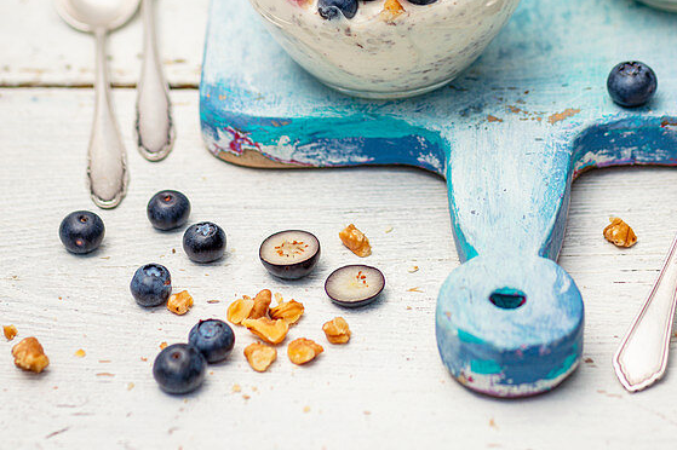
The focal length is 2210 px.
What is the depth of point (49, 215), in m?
0.64
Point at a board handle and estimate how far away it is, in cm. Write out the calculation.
Position in the image: (508, 265)
Opposite edges: (503, 123), (511, 396)
Size in pixels = √((511 - 503)² + (396 - 123)²) = 273 px
Real size ≈ 7.3 cm
Depth = focal length · real size / size in pixels = 2210 · 7.3 / 273 = 59.1 cm
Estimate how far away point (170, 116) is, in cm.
67.1
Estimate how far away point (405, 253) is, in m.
0.63
